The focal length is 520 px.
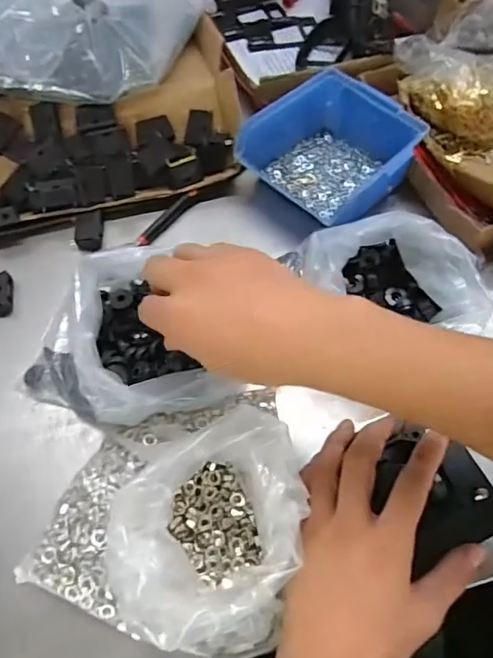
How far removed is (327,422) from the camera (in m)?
0.396

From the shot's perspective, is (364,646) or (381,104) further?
(381,104)

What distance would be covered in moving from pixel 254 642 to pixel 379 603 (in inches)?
3.29

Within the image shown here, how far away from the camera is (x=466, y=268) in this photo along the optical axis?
40.5 centimetres

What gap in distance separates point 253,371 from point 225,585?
0.470 ft

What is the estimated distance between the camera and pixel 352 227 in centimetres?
39.6

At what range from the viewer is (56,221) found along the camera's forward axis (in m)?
0.485

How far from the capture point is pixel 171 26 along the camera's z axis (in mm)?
441

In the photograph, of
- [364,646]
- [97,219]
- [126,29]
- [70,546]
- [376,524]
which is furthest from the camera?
[97,219]

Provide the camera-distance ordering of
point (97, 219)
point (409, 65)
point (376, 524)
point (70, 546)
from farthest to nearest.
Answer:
point (409, 65), point (97, 219), point (70, 546), point (376, 524)

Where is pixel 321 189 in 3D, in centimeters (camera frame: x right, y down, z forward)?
(7.4, -13.7, 50.7)

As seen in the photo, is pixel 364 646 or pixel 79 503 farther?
pixel 79 503

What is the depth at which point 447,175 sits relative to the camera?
494 millimetres

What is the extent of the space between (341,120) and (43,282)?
331mm

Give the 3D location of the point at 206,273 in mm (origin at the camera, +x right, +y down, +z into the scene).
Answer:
(-23, -32, 295)

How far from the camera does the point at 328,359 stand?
27.1cm

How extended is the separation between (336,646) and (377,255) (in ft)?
0.973

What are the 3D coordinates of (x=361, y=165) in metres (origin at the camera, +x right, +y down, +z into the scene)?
(0.116, -0.164, 0.521)

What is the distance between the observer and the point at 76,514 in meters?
0.342

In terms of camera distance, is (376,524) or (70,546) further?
(70,546)

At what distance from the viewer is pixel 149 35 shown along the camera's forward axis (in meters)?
0.443

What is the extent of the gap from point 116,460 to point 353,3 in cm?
55.9

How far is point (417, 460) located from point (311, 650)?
0.123 m
